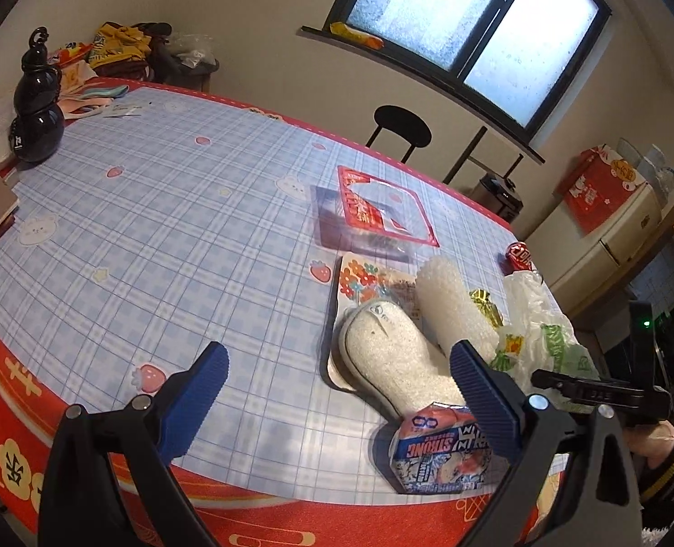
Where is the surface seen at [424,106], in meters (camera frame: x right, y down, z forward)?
(0.437, -0.837, 1.169)

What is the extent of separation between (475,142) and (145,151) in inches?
61.31

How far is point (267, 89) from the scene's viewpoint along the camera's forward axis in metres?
1.086

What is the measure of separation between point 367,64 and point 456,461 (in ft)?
4.571

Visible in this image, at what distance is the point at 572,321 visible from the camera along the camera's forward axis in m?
1.618

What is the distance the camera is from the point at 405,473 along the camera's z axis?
18.5cm

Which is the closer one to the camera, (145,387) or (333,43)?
(145,387)

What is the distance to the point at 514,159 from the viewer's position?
53.68 inches

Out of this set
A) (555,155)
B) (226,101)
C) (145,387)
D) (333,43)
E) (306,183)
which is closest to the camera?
(145,387)

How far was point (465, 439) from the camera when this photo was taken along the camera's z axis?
19.5 cm

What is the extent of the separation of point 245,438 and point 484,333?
9.36 inches

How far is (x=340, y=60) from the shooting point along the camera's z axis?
99.6 centimetres

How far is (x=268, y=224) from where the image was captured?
0.331m

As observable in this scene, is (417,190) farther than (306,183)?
Yes

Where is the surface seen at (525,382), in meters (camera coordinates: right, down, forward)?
(0.196, 0.115, 0.227)

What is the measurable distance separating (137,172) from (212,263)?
199 mm

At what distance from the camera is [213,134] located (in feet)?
1.358

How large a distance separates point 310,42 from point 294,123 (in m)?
0.784

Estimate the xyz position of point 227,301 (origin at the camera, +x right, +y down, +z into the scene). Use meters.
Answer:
(-0.103, 0.027, 0.249)

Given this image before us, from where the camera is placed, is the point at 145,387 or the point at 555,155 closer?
the point at 145,387

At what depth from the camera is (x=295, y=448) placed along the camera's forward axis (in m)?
0.190

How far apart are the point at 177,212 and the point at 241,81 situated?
3.779 ft

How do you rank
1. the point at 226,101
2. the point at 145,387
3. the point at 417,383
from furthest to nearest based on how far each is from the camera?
the point at 226,101, the point at 417,383, the point at 145,387
